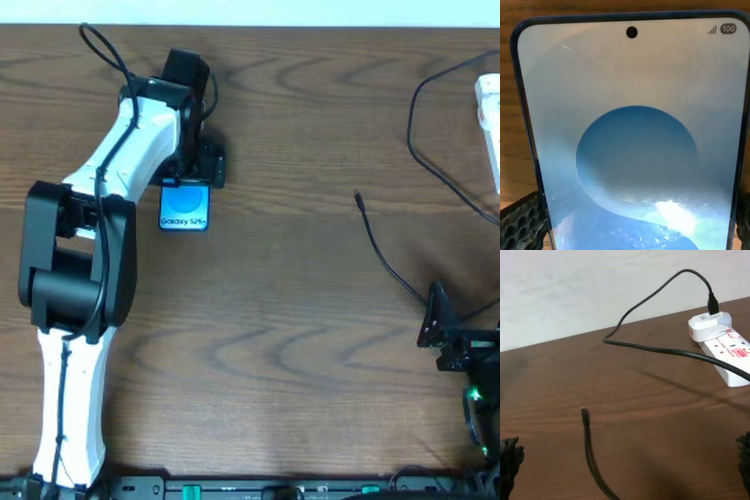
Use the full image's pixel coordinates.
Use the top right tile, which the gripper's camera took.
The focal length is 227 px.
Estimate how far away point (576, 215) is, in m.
0.087
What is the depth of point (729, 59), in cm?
6.8
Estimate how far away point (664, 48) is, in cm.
6.7
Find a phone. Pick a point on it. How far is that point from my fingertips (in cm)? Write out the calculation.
Where the fingertips would meet: pixel (637, 205), depth ~ 9.5 cm
Phone: pixel (634, 104), depth ~ 7.3 cm
Forward = object depth - fingertip depth = 7.3 - 9.5 = -2.2 cm
Right of the fingertips ~ -0.1 cm
Down from the fingertips ~ -4.0 cm
Total distance = sqrt(forward**2 + right**2 + down**2) = sqrt((-2.2)**2 + (-0.1)**2 + (-4.0)**2) = 4.6 cm
